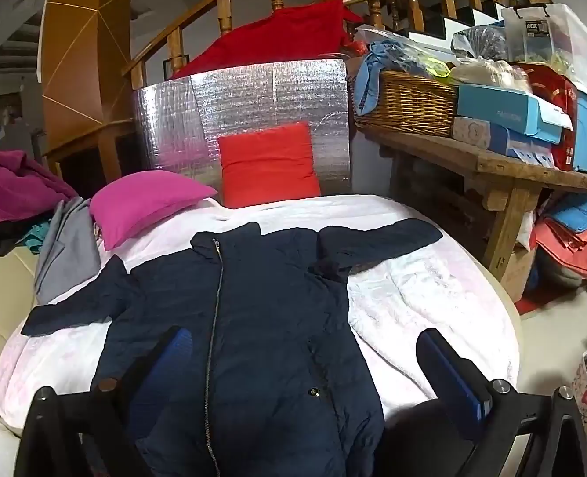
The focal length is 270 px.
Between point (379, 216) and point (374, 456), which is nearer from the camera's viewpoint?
point (374, 456)

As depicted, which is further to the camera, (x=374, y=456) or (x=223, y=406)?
(x=223, y=406)

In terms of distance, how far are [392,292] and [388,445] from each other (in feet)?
0.994

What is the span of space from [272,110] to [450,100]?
74.1cm

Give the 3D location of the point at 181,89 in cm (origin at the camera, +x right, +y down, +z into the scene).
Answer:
(-50.0, -66.4, 99.6)

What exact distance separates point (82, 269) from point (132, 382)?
32.96 inches

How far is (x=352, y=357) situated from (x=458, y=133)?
76.8cm

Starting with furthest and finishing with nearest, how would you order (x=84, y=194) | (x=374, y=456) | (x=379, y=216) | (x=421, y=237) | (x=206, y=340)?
(x=84, y=194), (x=379, y=216), (x=421, y=237), (x=206, y=340), (x=374, y=456)

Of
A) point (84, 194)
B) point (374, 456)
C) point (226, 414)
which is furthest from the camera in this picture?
point (84, 194)

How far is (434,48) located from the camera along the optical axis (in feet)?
3.360

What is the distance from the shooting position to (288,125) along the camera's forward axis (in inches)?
44.46

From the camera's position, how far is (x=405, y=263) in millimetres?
562

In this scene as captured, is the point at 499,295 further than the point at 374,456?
Yes

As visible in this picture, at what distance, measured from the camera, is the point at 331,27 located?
92.6 centimetres

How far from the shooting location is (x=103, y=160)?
905 mm

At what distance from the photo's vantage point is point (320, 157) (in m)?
1.211

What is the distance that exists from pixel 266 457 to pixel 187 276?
0.430 metres

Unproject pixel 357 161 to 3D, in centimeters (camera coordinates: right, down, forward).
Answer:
(31.3, -37.8, 126.1)

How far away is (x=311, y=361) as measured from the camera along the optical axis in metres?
0.352

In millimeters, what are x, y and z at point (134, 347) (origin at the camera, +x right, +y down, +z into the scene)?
(-283, 189, 388)

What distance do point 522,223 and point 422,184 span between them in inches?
22.07

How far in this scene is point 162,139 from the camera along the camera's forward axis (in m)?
1.085

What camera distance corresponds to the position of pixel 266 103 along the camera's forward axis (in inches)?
42.71
